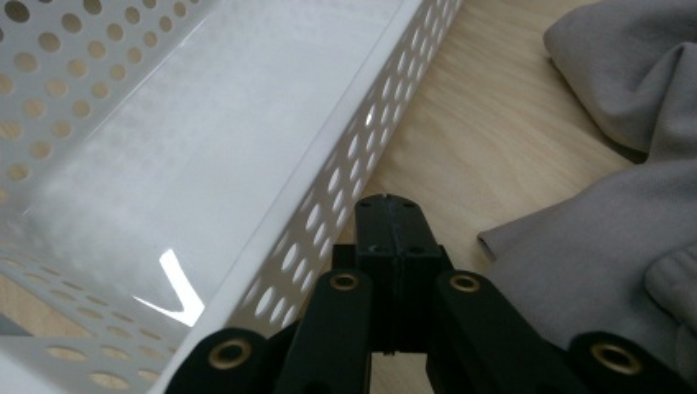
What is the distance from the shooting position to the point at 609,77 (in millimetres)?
145

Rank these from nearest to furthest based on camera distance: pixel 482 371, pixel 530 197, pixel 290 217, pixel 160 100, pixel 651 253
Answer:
pixel 482 371
pixel 290 217
pixel 651 253
pixel 530 197
pixel 160 100

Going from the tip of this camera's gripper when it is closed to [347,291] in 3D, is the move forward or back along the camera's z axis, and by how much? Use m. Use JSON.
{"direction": "back", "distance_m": 0.048}

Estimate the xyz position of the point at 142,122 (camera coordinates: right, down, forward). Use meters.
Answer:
(-0.116, -0.042, 0.201)

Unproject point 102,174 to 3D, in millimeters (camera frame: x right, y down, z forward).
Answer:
(-129, -12, 186)

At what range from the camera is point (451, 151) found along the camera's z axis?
16.9cm

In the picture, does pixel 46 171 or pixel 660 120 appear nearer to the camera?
pixel 660 120

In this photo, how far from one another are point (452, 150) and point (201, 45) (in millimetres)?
170

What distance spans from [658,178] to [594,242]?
0.033m

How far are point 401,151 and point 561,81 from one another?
9.1 centimetres

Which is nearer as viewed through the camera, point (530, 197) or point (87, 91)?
point (530, 197)

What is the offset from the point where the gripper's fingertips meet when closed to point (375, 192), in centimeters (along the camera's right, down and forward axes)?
(0.4, -0.8, 5.2)

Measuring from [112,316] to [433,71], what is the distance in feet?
0.608

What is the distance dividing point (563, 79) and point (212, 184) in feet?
0.605

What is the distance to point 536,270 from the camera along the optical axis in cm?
11.8

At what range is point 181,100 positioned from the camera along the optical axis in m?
0.205

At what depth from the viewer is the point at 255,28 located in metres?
0.226

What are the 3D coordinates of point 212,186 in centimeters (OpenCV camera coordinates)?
(-6.6, -0.5, 17.5)

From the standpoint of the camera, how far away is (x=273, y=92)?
19.9 centimetres

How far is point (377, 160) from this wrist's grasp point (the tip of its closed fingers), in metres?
0.052

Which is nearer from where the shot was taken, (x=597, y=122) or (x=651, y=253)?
(x=651, y=253)

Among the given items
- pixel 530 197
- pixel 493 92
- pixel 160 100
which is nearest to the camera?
pixel 530 197

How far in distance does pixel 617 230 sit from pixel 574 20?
0.103 meters

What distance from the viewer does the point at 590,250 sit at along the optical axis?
0.378 ft

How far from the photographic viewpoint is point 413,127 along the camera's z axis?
0.178 m

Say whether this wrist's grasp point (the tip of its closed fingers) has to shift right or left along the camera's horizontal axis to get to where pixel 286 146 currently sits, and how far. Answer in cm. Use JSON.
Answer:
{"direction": "left", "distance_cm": 4.0}

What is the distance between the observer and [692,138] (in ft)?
0.397
